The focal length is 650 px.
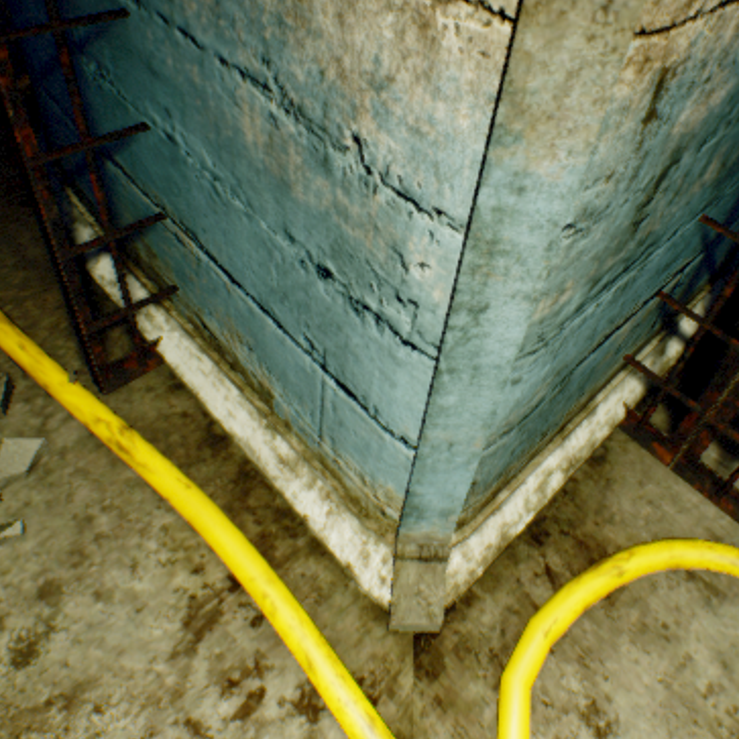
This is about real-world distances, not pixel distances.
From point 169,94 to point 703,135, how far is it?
3.91 ft

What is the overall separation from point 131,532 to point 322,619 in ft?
1.95

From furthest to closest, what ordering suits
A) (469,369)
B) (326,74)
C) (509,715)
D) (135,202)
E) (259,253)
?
(135,202) > (509,715) > (259,253) > (469,369) > (326,74)

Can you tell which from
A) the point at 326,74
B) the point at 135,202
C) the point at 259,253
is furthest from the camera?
the point at 135,202

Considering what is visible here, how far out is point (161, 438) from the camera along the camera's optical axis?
2198mm

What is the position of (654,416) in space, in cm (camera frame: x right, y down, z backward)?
(105, 16, -236)

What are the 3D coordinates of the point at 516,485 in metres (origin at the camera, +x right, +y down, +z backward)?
(0.44, 0.33, -1.97)

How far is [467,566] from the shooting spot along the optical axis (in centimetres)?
192

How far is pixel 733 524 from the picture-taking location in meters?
2.12

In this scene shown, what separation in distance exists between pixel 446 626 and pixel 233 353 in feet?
3.26

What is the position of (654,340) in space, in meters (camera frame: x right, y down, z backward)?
(1.07, -0.11, -2.35)

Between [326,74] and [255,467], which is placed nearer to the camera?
[326,74]

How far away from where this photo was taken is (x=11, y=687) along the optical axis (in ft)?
5.88

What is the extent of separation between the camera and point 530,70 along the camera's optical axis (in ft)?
2.44

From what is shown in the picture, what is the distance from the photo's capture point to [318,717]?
178 centimetres

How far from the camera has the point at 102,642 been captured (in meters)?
1.86

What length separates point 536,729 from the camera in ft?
5.81

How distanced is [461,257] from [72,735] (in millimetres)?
1468

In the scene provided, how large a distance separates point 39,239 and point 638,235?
2.34 metres

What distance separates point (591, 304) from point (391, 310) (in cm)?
45

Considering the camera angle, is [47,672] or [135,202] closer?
[47,672]

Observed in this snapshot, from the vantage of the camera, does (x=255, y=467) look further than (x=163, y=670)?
Yes

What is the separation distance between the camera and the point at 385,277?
1208 millimetres
